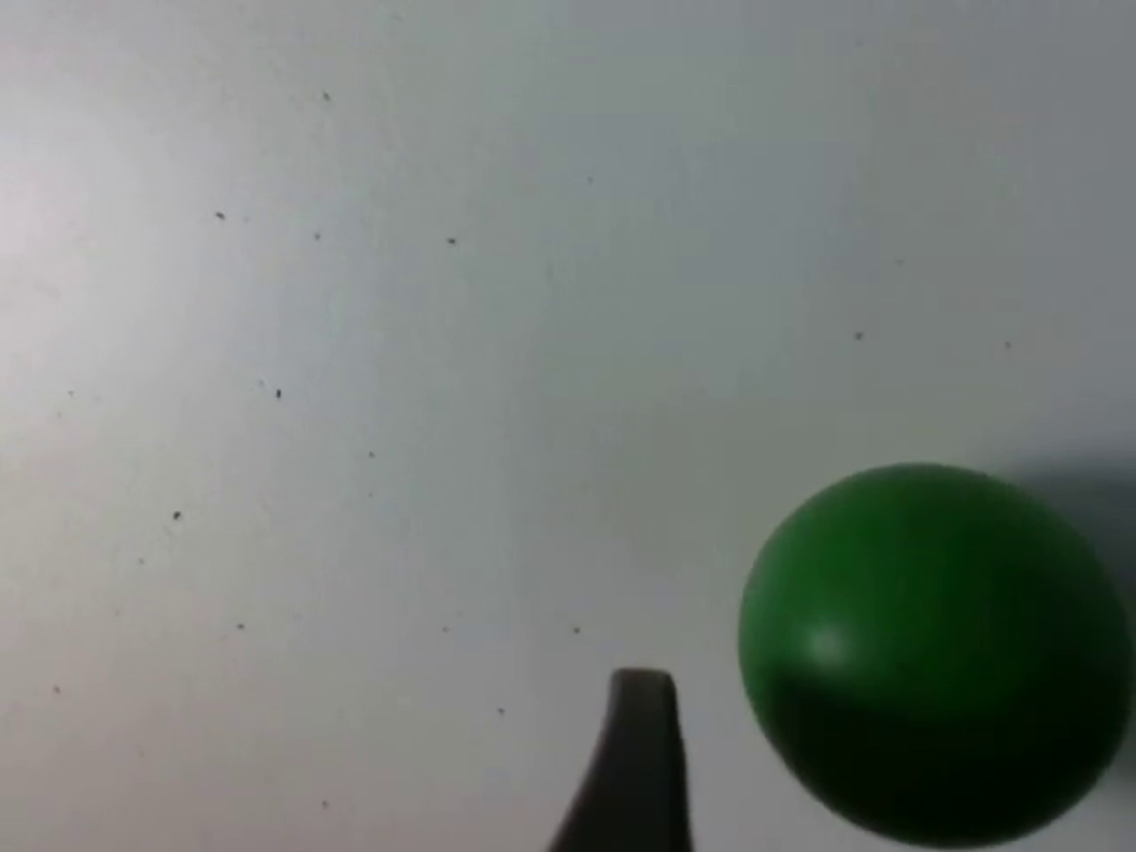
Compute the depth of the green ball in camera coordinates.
Close to 11 centimeters.
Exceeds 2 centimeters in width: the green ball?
yes
